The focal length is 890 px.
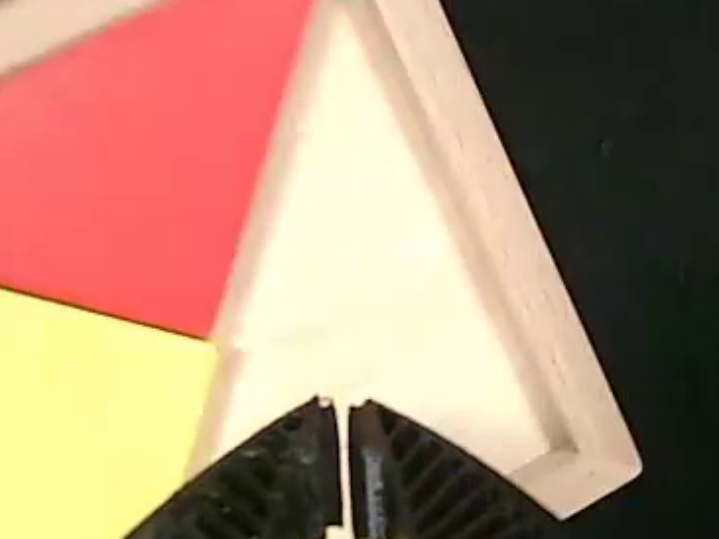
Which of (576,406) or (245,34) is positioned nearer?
(245,34)

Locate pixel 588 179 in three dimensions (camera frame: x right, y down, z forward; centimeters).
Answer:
(4.4, -1.7, 17.1)

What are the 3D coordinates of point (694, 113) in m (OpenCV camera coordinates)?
(0.065, -0.031, 0.173)

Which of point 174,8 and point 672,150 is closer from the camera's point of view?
point 174,8

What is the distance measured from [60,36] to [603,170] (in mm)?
99

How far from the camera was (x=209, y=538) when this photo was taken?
4.03 inches

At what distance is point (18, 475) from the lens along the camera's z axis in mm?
155

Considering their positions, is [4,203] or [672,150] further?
[672,150]

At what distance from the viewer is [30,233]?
5.74 inches

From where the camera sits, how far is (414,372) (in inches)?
6.60

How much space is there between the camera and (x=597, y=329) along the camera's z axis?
0.576ft

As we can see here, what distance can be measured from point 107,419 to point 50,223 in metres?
0.04

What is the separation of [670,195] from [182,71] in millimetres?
95

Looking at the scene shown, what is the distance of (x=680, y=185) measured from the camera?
175 millimetres

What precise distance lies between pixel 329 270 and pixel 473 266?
0.03 meters

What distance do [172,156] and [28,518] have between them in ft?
0.22

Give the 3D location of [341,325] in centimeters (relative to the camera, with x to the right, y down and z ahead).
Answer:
(-0.3, 1.0, 16.4)

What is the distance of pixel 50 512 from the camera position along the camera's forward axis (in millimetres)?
157

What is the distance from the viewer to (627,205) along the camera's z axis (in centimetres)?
17.3

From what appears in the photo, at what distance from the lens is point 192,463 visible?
16.2cm

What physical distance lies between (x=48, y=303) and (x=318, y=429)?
0.184 feet
